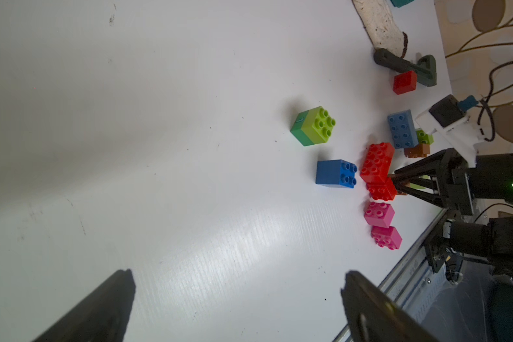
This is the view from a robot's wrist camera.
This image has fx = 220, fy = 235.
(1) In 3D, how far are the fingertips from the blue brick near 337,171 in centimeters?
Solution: 23.4 centimeters
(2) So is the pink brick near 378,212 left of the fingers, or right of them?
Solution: right
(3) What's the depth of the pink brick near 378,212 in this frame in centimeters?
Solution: 34.8 centimeters
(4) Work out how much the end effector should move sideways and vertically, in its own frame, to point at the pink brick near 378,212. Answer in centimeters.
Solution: right by 22.6 centimeters and down by 14.2 centimeters
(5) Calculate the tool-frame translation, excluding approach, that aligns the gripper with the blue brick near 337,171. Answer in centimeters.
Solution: right by 13.1 centimeters and down by 5.5 centimeters
